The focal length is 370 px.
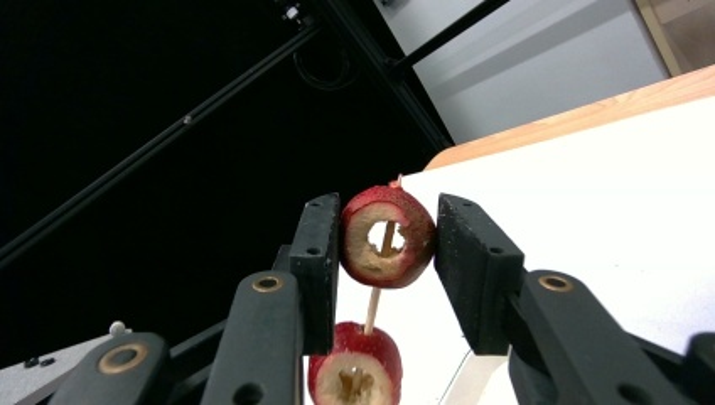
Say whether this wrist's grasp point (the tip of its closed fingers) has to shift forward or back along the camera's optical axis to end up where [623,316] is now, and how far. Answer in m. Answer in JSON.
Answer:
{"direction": "forward", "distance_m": 0.084}

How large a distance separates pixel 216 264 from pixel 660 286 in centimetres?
118.5

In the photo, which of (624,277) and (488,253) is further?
(624,277)

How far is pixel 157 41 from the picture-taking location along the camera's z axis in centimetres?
111.3

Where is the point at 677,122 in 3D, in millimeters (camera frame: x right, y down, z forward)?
(251, -63, 284)

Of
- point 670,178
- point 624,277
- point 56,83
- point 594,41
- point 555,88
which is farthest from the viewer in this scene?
point 555,88

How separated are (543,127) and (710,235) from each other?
0.290m

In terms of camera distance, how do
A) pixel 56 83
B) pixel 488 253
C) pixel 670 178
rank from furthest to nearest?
1. pixel 56 83
2. pixel 670 178
3. pixel 488 253

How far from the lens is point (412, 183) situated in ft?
1.878

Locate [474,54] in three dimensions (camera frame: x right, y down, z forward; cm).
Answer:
(48.5, -60.5, 148.6)

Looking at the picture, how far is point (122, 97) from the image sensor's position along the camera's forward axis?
1069mm

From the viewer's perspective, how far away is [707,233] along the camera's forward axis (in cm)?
20.1

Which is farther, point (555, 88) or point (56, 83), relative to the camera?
point (555, 88)

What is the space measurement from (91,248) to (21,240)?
153mm

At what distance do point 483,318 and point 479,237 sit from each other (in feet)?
0.055

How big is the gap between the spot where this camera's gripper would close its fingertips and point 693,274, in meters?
0.185

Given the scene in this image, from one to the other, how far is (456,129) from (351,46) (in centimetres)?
67.6

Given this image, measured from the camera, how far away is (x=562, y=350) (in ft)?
0.172

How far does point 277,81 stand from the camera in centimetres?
129.2

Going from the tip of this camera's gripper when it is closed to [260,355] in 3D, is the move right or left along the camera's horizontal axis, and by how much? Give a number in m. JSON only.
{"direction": "left", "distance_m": 0.023}

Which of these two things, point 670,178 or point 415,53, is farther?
point 415,53

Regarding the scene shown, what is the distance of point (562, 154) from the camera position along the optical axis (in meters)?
0.355

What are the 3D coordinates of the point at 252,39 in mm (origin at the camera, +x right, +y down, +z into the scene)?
(-356, -561, 1250)

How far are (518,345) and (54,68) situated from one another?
1.325 meters

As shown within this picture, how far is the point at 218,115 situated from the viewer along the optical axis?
119.5cm

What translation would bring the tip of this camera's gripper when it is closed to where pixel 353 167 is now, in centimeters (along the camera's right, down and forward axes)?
(-1.9, -14.6, 131.6)

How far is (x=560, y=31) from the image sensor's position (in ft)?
4.154
